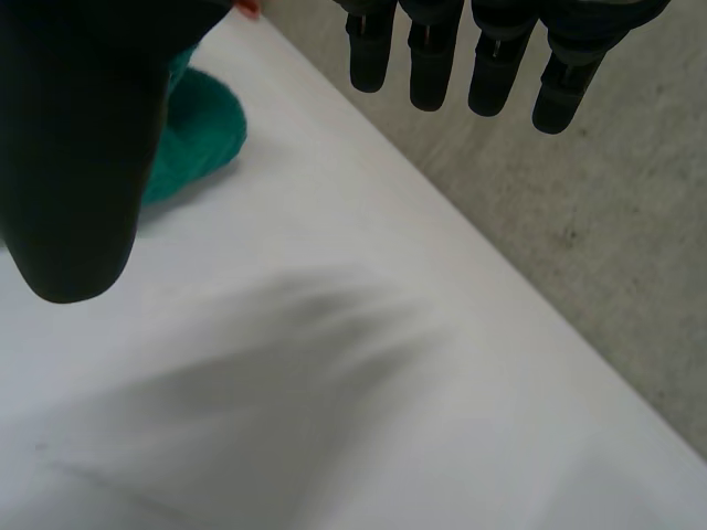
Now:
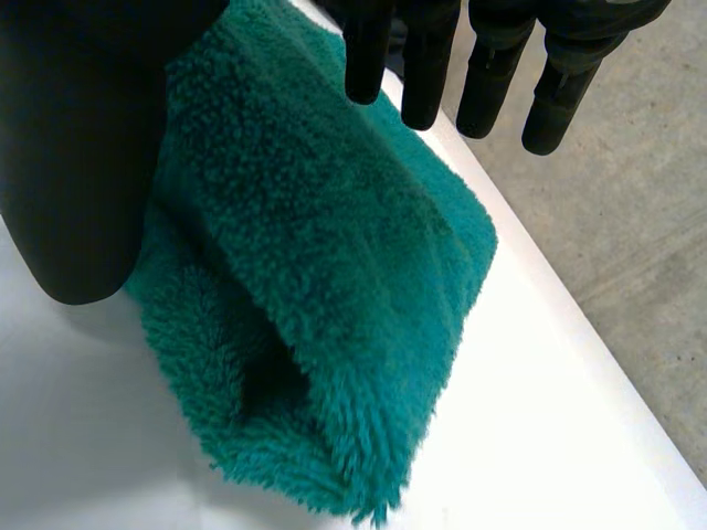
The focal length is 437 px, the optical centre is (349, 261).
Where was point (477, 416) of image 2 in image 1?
[232, 243]
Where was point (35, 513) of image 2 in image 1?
out of view
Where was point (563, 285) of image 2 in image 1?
[406, 159]
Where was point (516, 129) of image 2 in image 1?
[339, 27]
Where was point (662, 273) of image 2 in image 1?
[474, 123]
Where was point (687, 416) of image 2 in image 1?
[513, 236]
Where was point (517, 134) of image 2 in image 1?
[341, 31]
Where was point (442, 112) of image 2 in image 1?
[273, 28]
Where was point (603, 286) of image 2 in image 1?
[436, 149]
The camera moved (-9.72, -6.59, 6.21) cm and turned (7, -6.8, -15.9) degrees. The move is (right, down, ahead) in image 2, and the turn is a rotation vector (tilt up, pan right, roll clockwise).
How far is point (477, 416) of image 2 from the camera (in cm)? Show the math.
In image 1: (232, 243)
Lens distortion: small
Corrected for the turn = (232, 243) rotated by (-7, 6.8, 15.9) degrees = (288, 272)
Disparity in x = 288 - 477 = -189 px
Pixels from centre = 288 - 349 = -61 px
Depth = (focal length * move right - pixels from centre * move ahead) / disparity = (437 * (-9.72) - (-61) * 6.21) / (-189) = (-4247.64 - (-378.81)) / (-189) = -3868.83 / (-189) = 20.5 cm
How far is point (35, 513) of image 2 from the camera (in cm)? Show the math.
In image 1: out of view, so can't triangulate
Depth by eye: about 8.2 cm
